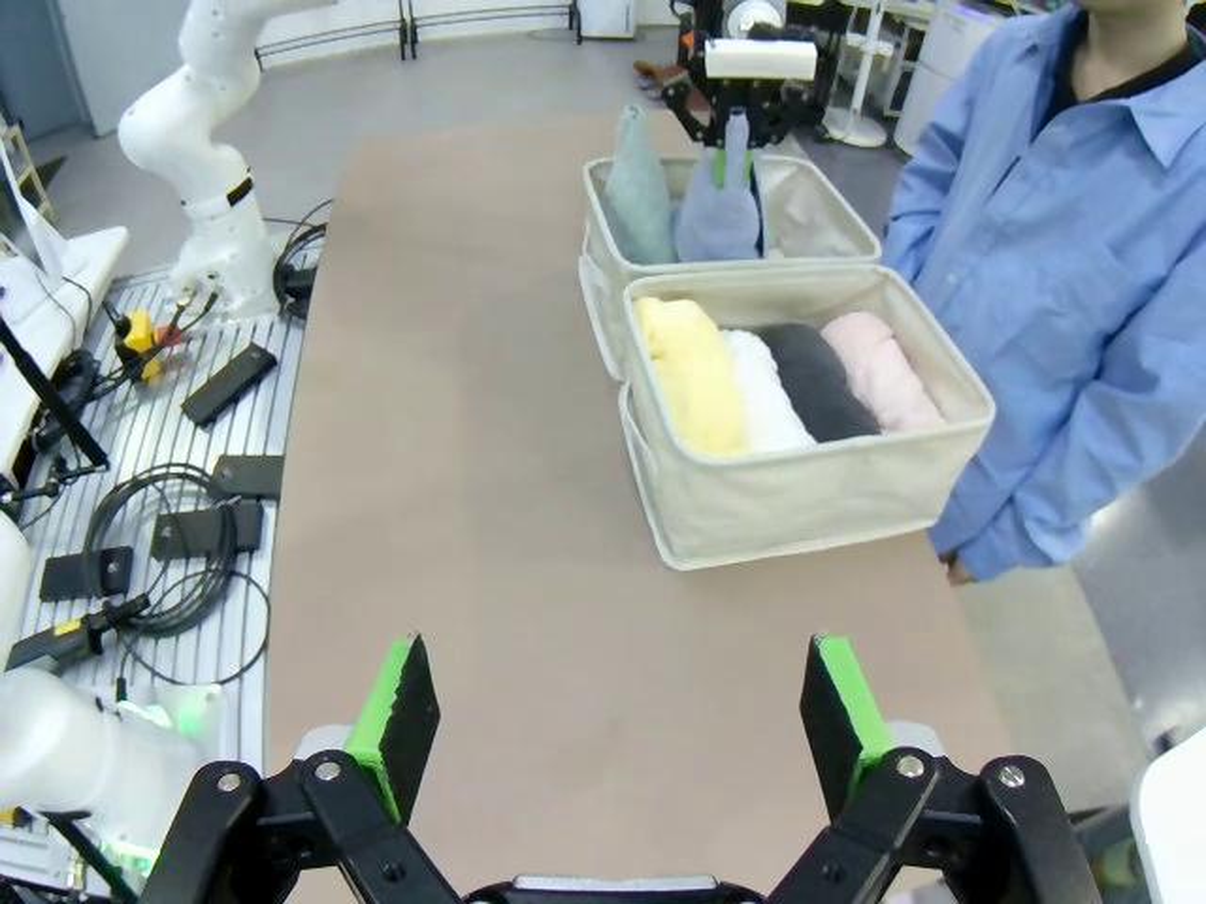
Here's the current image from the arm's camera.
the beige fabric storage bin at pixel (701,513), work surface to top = 13.9 cm
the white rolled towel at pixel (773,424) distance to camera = 55.9 cm
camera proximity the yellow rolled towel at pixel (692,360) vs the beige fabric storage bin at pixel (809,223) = the yellow rolled towel
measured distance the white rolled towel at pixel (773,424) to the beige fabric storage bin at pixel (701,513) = 10.9 cm
